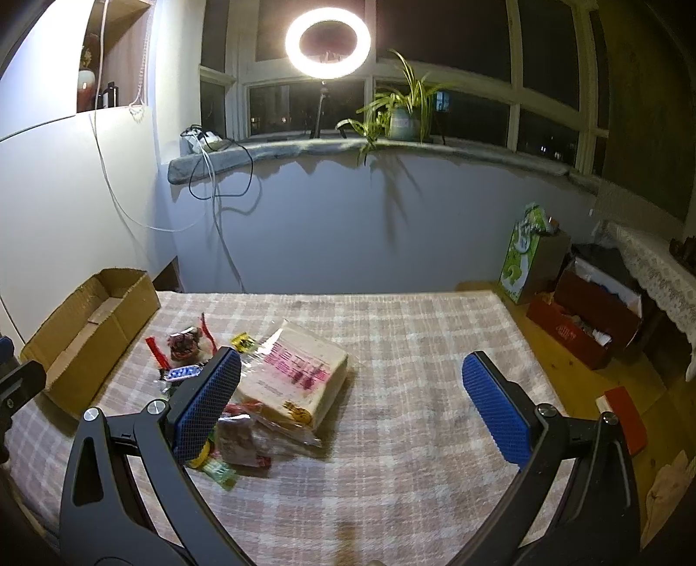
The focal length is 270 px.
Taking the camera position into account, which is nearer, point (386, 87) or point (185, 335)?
point (185, 335)

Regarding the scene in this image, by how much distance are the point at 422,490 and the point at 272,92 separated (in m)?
1.600

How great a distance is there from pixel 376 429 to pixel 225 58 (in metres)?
1.623

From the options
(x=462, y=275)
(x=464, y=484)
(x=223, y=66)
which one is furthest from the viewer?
(x=223, y=66)

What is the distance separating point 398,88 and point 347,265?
1.037 meters

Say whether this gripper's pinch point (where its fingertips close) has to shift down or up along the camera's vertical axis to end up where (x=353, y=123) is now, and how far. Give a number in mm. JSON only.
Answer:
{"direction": "up", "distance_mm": 418}

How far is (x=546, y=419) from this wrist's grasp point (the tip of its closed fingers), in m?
0.094

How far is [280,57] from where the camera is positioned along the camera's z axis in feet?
3.391

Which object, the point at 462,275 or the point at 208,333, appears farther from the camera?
the point at 462,275

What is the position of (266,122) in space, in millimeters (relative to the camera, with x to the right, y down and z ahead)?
(-457, -834, 1251)

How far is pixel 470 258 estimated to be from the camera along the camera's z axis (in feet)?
2.646

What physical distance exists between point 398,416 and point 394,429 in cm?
1.6

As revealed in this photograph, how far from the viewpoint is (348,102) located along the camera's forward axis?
1194 millimetres

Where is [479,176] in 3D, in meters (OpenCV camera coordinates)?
(0.376, -0.283, 0.675)

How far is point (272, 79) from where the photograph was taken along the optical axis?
1088mm

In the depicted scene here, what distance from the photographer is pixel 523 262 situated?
27.68 inches

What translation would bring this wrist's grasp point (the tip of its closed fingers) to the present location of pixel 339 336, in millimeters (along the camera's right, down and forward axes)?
(-13, 39, 196)

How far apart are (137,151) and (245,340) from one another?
661 mm

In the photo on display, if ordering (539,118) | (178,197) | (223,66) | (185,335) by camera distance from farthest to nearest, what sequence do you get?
(539,118) → (223,66) → (178,197) → (185,335)

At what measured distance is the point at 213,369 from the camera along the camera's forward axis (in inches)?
3.34

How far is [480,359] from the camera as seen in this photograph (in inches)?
3.69

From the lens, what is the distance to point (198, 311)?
0.355 metres

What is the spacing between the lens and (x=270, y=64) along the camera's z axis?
1038 mm

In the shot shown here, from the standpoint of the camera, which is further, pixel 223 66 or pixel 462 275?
pixel 223 66

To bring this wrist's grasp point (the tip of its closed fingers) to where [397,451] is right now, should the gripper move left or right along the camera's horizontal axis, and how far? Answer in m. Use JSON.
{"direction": "right", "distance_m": 0.041}

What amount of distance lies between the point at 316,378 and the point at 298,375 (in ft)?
0.053

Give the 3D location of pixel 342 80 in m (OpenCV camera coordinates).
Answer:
(-0.035, -1.013, 1.136)
